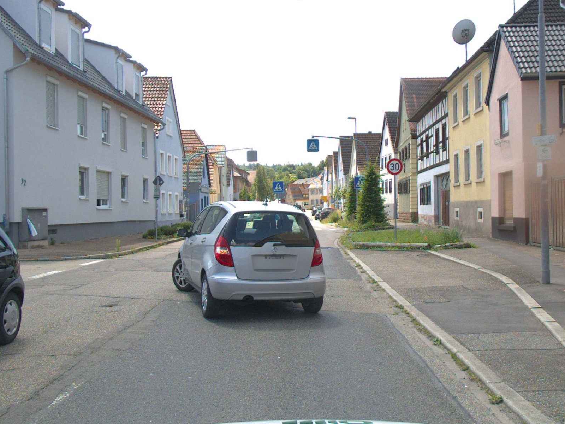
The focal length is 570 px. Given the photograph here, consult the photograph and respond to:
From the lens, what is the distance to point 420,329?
23.9 ft

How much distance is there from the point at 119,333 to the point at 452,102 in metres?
25.5

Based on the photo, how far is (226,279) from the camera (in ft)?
25.0

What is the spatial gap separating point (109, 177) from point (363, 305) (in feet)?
71.1

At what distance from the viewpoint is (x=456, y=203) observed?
28697mm

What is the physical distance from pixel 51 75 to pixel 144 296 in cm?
1525

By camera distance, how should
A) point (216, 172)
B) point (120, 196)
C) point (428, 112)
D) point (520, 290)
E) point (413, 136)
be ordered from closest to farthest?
point (520, 290)
point (120, 196)
point (428, 112)
point (413, 136)
point (216, 172)

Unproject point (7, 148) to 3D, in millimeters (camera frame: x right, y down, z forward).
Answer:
(-9350, -2067, 19642)

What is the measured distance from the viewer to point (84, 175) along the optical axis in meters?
25.4

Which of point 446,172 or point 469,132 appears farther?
point 446,172

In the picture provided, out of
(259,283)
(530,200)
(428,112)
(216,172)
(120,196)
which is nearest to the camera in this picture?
(259,283)

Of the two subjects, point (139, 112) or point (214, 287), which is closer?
point (214, 287)

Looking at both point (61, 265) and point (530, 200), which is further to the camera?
point (530, 200)

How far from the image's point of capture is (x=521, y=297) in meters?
9.02

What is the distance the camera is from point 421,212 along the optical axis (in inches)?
1536

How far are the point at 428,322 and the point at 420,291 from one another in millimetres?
2628

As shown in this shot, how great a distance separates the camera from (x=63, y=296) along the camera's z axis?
33.1 feet

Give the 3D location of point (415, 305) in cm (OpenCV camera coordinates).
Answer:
(210, 139, 894)

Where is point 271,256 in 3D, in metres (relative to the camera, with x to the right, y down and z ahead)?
(-0.15, 0.58, 7.77)

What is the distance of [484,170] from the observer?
929 inches

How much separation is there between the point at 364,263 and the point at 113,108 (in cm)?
1787

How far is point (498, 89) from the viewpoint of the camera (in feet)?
68.5

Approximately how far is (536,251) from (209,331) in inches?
444
